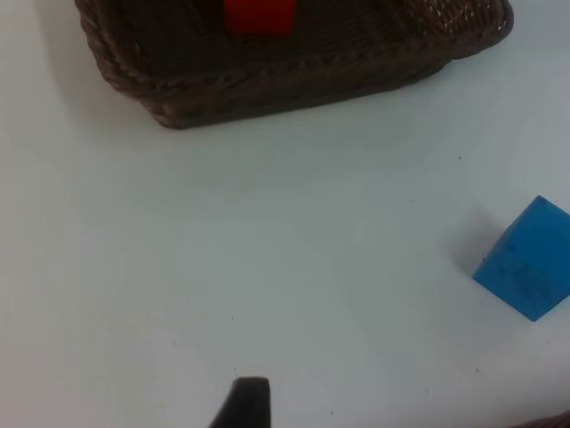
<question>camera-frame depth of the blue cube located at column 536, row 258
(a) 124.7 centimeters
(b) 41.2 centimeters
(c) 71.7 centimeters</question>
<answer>(b)</answer>
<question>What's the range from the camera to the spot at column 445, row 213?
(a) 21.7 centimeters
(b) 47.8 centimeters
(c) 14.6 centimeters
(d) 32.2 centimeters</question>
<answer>(b)</answer>
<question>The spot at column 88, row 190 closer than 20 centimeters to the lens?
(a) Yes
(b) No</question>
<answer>(b)</answer>
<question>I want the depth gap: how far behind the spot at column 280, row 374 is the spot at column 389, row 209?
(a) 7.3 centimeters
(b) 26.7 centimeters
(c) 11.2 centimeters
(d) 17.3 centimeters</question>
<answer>(a)</answer>
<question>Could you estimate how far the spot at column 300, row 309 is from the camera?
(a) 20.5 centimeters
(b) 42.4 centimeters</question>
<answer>(b)</answer>
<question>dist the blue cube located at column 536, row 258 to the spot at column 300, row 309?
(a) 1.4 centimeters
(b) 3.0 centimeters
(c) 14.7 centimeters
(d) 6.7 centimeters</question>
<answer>(c)</answer>
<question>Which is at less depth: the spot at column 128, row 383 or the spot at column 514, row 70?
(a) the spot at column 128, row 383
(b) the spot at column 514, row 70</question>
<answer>(a)</answer>
